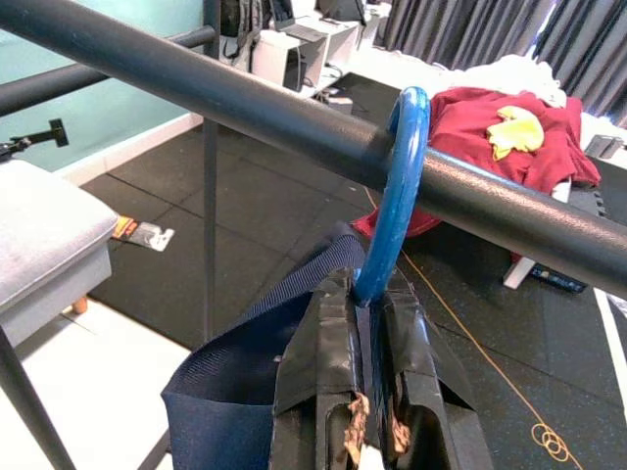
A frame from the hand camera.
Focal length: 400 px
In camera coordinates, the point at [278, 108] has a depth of 119 millimeters.
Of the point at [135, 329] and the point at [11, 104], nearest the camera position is the point at [11, 104].
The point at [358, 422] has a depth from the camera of 63 millimeters.
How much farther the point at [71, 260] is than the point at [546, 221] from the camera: 685 millimeters.
